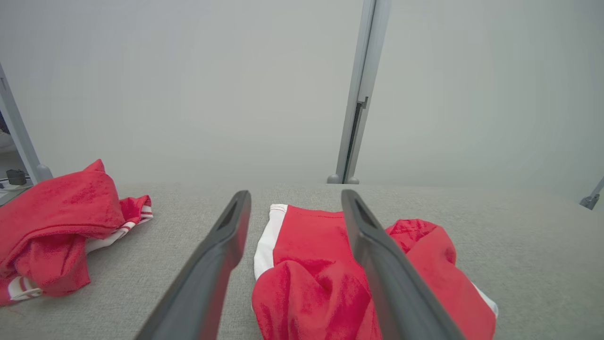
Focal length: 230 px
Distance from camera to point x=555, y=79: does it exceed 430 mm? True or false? True.
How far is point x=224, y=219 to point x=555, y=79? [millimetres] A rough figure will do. Around 1048 mm.
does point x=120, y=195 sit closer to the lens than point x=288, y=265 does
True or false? False.
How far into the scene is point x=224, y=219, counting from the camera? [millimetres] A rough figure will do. Around 86 mm.
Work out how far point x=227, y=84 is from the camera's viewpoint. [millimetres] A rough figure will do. Around 639 mm.
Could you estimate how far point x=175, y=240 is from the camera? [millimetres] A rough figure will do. Around 291 mm.
